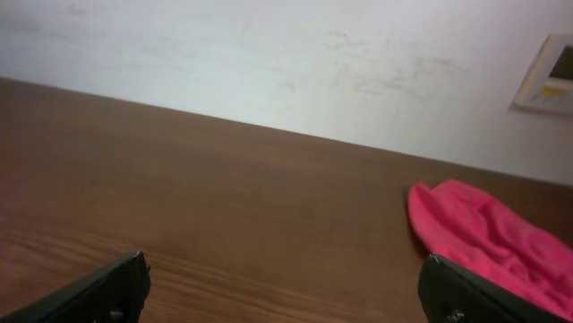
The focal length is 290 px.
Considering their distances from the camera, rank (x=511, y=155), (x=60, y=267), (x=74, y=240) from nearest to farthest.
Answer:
(x=60, y=267), (x=74, y=240), (x=511, y=155)

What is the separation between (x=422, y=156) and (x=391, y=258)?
0.344 metres

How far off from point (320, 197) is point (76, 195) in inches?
12.94

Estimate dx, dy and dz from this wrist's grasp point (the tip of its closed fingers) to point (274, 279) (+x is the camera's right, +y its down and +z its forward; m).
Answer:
(-0.010, 0.088, 0.204)

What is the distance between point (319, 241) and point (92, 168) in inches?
13.46

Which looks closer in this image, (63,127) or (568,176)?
(63,127)

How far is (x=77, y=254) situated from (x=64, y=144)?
25.9 centimetres

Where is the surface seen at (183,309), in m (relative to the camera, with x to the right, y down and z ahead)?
(-0.089, 0.133, 0.258)

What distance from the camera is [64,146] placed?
0.462 meters

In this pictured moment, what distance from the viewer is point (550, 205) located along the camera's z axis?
516mm

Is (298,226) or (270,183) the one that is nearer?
(298,226)

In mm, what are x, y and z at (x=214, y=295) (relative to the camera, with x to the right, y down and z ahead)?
(-66, 128, 274)

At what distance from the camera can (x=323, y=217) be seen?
1.308ft

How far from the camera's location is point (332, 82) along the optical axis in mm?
578

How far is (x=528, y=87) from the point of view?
527 millimetres

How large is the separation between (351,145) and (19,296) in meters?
0.548

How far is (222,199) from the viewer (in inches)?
15.81

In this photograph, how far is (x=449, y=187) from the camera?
1.609ft

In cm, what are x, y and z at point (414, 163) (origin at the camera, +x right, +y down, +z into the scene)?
(26.5, 0.7, 58.5)

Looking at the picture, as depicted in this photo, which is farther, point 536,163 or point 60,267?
point 536,163

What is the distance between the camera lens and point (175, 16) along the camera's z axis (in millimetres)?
563

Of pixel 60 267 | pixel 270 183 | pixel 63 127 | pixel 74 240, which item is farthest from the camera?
pixel 63 127

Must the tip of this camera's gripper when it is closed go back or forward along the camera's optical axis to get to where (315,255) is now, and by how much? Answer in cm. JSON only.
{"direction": "forward", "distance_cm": 24.1}

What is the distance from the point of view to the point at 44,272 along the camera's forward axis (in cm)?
27.0

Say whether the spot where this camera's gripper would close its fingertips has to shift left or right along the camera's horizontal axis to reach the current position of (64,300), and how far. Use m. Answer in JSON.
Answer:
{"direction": "left", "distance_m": 0.046}

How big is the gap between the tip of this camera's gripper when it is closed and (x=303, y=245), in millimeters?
262

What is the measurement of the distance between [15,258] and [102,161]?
187 mm
